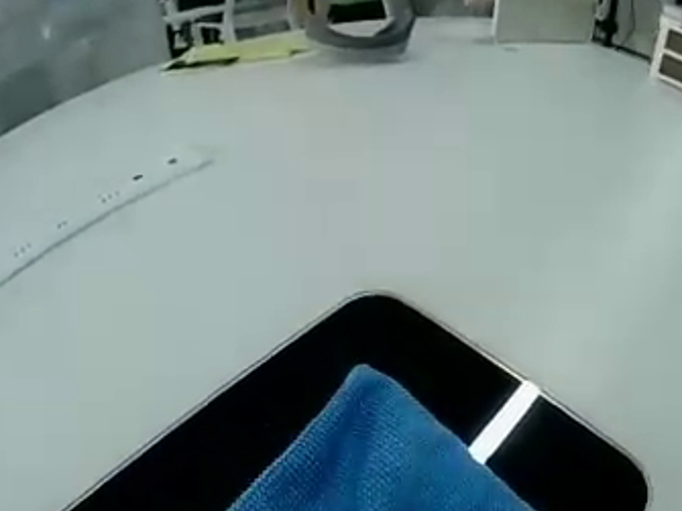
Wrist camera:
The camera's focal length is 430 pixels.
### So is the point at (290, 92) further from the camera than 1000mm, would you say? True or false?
false

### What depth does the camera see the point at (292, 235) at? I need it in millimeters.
256mm

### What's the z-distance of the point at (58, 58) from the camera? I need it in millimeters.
710mm

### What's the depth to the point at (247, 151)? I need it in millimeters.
361mm

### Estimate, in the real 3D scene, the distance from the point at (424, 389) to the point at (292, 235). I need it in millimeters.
131mm

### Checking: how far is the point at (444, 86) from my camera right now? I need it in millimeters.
516mm

